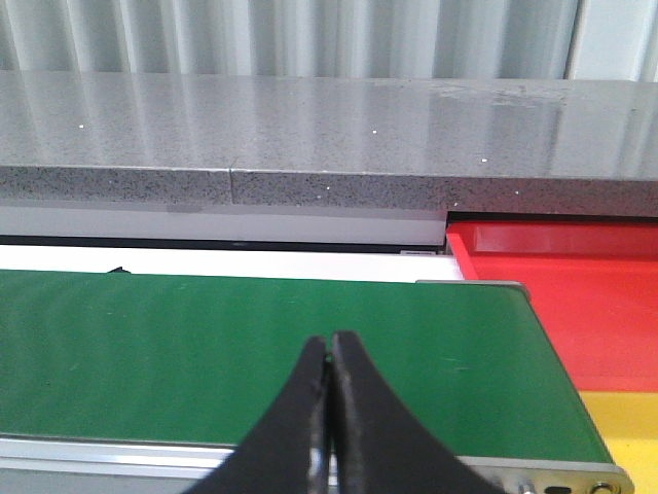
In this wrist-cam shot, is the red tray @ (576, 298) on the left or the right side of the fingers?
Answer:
right
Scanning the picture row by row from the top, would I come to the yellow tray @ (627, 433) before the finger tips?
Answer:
no
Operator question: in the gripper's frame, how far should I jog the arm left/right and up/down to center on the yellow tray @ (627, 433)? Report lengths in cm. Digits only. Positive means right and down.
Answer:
19, 16
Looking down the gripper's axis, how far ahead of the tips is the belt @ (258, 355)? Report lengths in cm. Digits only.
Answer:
15
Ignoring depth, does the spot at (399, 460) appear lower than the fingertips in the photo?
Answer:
yes
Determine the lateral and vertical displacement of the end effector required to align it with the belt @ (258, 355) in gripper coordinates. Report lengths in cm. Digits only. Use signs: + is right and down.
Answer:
-4, 10
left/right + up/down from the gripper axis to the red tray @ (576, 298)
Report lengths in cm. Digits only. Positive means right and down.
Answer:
23, 15
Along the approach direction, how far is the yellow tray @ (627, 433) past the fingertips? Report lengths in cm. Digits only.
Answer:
16
